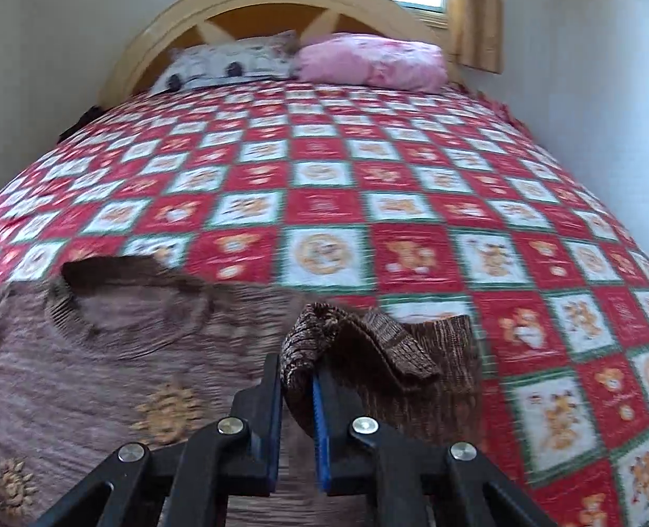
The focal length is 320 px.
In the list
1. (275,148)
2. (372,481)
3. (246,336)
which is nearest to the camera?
(372,481)

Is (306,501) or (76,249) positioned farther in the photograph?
(76,249)

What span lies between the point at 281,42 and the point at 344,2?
1.208ft

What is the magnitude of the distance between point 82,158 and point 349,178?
67.5 centimetres

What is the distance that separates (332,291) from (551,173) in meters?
0.608

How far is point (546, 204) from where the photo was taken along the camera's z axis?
1.469 ft

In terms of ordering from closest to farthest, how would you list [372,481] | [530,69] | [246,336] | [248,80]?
[372,481]
[246,336]
[248,80]
[530,69]

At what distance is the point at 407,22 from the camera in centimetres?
117.2

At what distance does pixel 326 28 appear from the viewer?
1.213m

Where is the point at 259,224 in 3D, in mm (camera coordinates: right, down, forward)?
(-74, -45, 365)

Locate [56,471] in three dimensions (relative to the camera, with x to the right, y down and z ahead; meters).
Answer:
(-0.190, 0.150, 0.135)

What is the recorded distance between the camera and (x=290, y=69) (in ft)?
3.629

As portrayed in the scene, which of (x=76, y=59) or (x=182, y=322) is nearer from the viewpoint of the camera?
(x=182, y=322)

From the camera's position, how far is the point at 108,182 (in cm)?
47.2

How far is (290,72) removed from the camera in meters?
1.100

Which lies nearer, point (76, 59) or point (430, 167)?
point (430, 167)

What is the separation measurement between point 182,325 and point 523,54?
79.81 inches

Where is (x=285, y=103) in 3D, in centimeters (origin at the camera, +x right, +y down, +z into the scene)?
(-9.8, -44.0, 80.7)

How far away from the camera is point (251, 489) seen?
58 mm

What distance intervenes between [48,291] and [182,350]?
201mm

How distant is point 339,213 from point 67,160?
2.443 feet

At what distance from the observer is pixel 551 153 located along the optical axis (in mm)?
1519

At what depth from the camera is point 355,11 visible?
115.3cm
